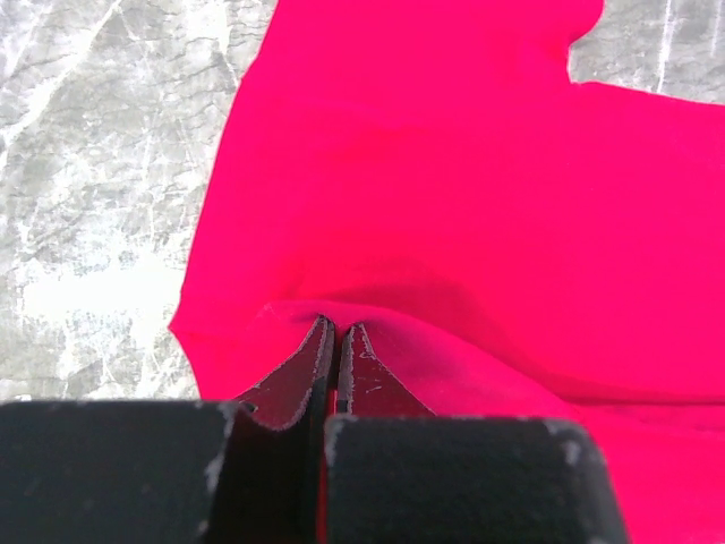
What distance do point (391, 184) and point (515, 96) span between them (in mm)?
106

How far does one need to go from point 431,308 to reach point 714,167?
0.791ft

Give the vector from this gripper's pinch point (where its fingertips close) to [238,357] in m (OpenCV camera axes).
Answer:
(-0.062, 0.028, 0.098)

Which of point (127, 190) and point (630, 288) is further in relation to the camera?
point (630, 288)

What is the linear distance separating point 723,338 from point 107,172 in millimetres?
422

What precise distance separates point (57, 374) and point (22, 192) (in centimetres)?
9.8

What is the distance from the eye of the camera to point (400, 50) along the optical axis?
0.27 m

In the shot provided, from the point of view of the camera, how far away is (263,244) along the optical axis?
0.25 metres

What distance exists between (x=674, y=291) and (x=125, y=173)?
0.36m

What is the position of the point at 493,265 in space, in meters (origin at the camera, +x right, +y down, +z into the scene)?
(0.085, -0.006, 0.283)

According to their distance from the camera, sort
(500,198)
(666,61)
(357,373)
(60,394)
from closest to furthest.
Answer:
(357,373)
(60,394)
(500,198)
(666,61)

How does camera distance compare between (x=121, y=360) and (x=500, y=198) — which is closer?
(x=121, y=360)

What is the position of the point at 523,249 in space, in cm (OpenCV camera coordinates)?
(10.6, -1.6, 28.8)

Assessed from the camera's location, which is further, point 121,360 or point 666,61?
point 666,61

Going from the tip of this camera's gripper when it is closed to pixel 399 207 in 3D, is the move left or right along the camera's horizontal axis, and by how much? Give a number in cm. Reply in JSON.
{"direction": "right", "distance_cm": 2.9}

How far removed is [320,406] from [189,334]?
0.19 metres

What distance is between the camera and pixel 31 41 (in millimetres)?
233

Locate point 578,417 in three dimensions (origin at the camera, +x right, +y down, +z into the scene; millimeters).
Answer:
(144, 94, 291)

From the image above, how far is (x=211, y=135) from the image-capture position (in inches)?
9.90

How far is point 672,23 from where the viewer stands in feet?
1.05

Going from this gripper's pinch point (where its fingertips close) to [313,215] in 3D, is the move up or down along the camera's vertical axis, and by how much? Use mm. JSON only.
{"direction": "up", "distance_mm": 52}

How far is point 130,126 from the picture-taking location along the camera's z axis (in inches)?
9.55

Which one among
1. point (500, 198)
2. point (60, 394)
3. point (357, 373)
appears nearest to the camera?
point (357, 373)

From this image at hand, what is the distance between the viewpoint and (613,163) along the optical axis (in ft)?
0.99

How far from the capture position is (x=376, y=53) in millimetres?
267

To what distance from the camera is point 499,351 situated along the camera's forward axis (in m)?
0.28

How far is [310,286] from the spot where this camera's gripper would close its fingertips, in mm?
114
